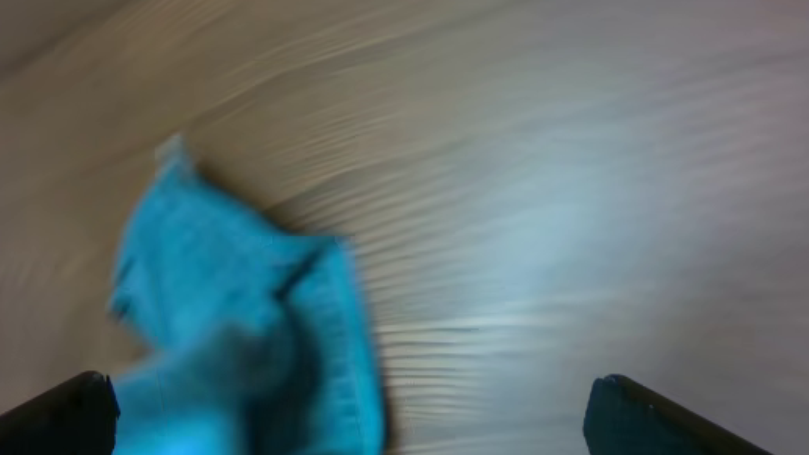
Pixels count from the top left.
(1) Operator question: is the cyan cloth seen at (210, 257) to the gripper's left in this view?
Solution: yes
(2) What is the depth gap between the gripper fingertips and the cyan cloth seen at (210, 257), along the approach direction only? (Unit: cm) Number only.
Solution: 28.0
